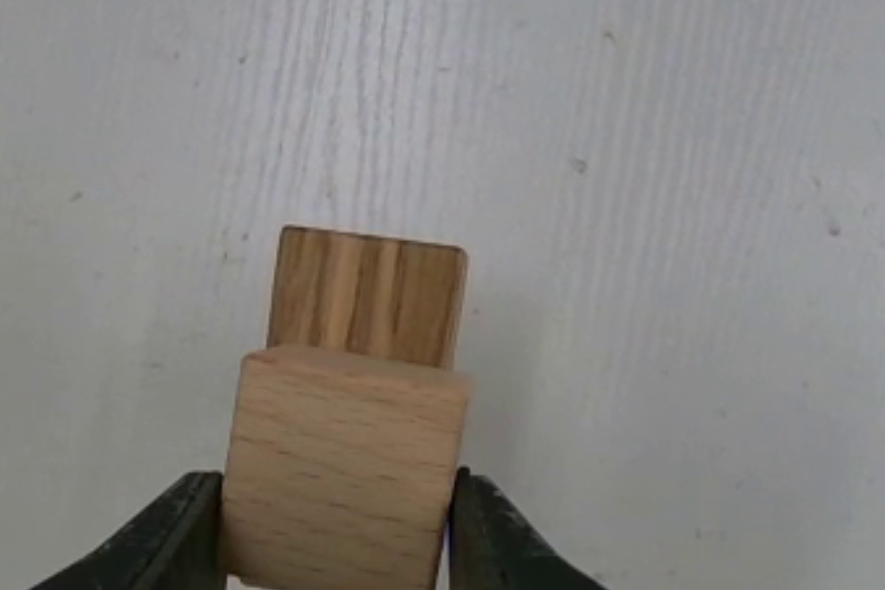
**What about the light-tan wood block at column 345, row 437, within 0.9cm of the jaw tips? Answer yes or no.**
No.

